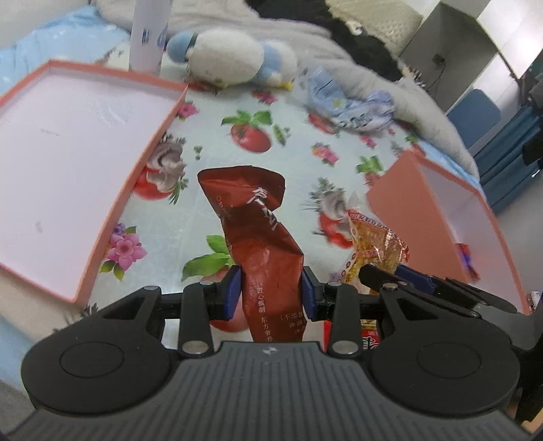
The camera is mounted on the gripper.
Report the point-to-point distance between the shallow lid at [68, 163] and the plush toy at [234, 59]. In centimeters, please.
~30.5 centimeters

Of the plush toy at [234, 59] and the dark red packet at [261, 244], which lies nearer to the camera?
The dark red packet

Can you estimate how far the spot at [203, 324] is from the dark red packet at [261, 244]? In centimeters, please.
~7.9 centimeters

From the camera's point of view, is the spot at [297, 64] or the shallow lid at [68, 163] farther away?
The spot at [297, 64]

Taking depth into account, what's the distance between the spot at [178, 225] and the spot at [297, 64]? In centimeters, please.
~42.1 centimeters

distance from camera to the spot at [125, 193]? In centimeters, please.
~23.0 centimeters

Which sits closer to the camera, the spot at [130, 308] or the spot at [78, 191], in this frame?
The spot at [130, 308]

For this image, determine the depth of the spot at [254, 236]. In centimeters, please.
~14.7 centimeters

